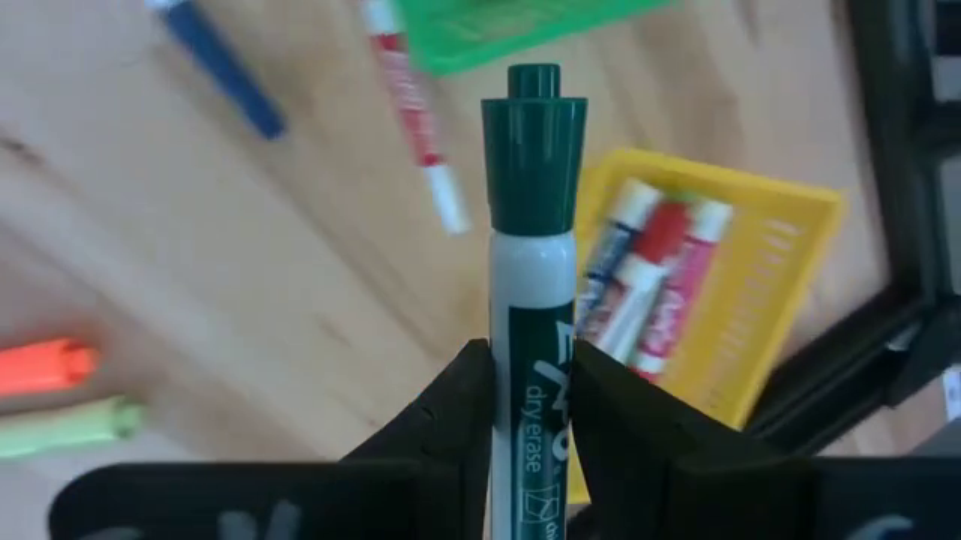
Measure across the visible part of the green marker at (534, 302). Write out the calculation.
Physical size ≈ 1.5 cm
Opposite edges: (490, 302), (572, 302)
Apparent size = 572 − 490 = 82 px
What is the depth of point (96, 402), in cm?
18.8
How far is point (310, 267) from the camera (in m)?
0.199
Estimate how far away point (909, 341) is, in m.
0.305
